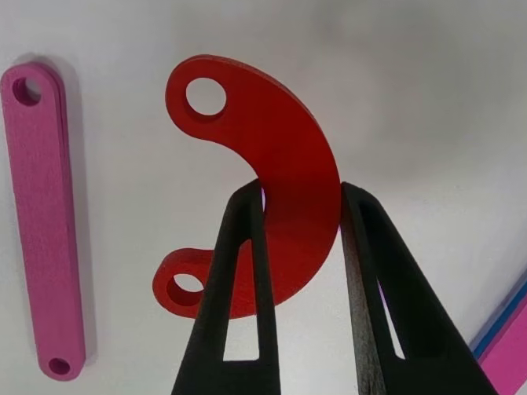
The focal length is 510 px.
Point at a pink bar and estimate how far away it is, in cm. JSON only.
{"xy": [32, 113], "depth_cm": 16.3}
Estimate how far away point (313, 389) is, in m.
0.21
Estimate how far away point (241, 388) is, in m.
0.07
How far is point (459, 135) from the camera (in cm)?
16.5
